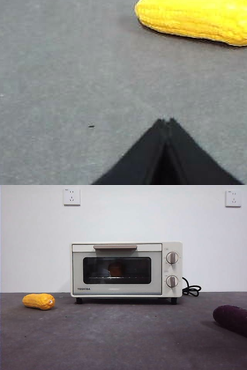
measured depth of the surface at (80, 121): 0.32 meters.
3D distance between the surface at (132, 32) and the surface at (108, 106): 0.11 meters.
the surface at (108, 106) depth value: 0.33 meters.
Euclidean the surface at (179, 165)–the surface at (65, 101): 0.26 meters.
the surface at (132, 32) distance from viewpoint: 0.41 meters.
